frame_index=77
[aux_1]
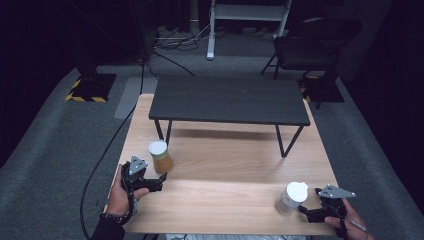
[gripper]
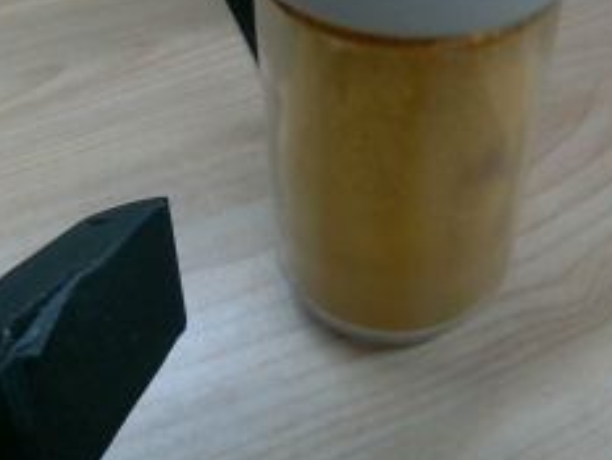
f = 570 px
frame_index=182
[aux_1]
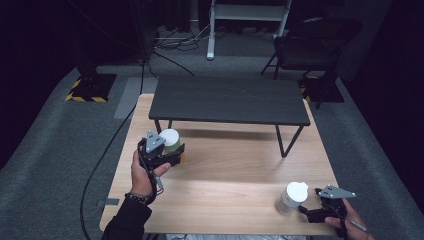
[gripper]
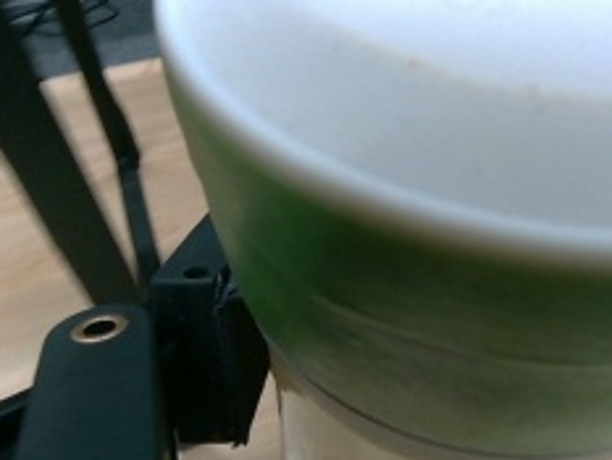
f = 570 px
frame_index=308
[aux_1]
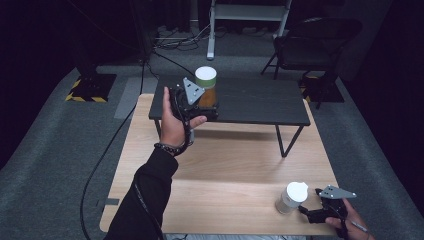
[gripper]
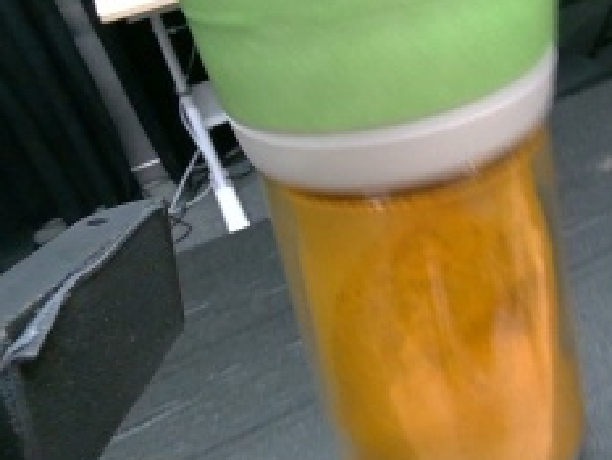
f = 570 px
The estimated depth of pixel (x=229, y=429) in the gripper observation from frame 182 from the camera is 3.3 in.
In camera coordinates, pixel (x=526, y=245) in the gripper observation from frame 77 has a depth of 7.0 in.
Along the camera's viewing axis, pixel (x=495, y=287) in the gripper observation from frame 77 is 6.4 in out.
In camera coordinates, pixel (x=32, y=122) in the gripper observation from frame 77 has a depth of 9.1 in.
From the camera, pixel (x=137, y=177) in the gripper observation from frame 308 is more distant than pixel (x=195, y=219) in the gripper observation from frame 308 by 13.8 in.
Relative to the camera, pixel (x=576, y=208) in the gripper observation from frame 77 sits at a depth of 7.3 in.
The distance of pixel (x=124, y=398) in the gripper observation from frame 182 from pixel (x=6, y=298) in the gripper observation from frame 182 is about 10.7 in.
